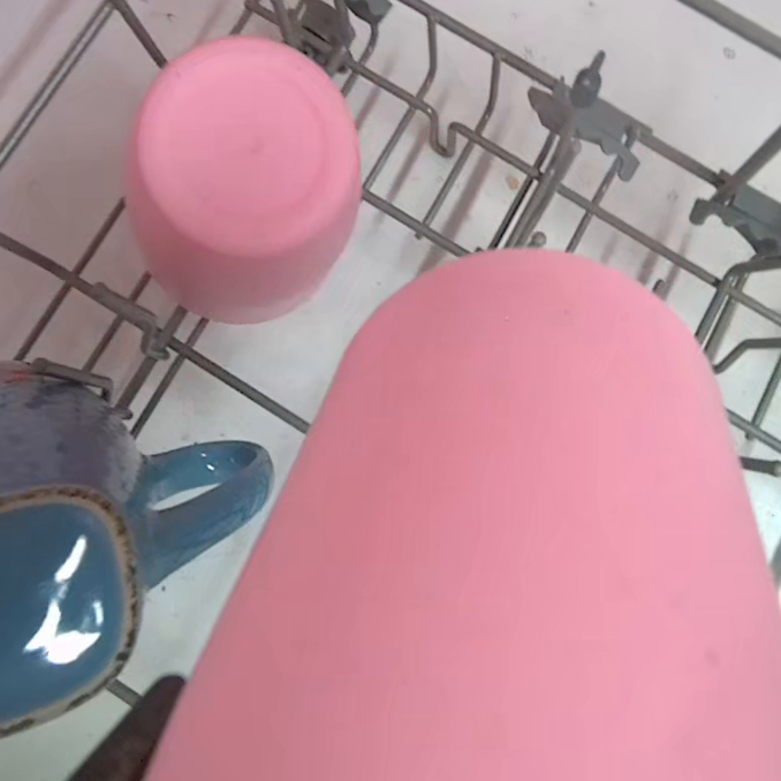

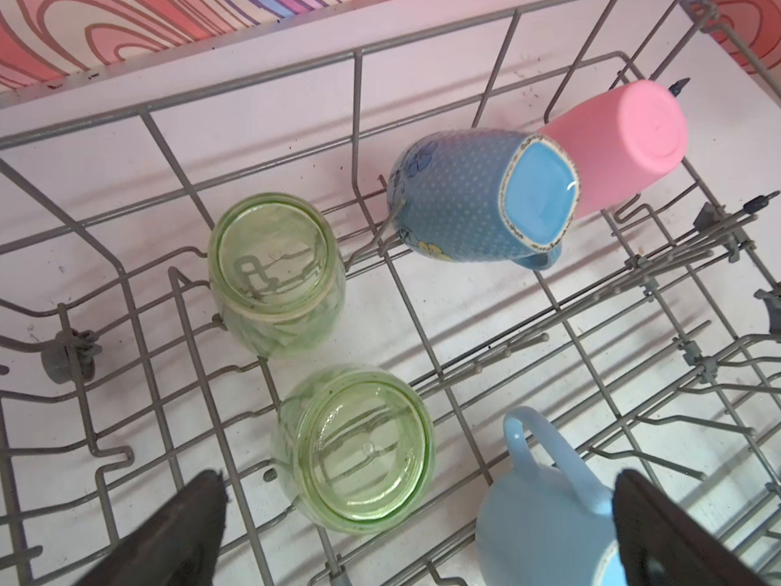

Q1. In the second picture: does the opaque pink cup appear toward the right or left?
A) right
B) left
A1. A

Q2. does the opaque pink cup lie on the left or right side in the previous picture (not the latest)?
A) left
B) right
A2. A

